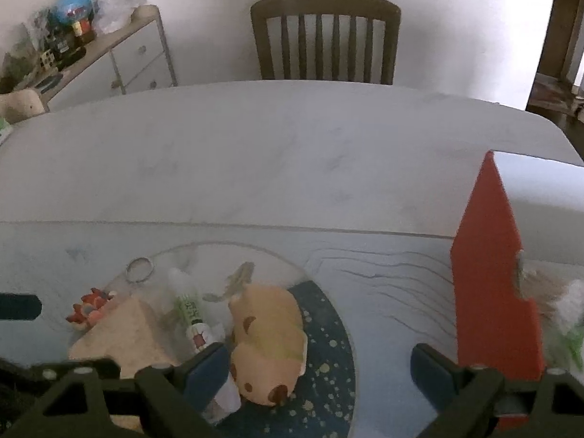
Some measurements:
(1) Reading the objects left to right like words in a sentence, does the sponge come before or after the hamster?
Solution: Before
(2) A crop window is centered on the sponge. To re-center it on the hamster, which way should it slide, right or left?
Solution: Right
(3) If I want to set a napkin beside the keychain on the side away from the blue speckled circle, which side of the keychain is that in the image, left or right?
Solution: Left
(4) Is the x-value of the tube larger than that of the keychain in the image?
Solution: Yes
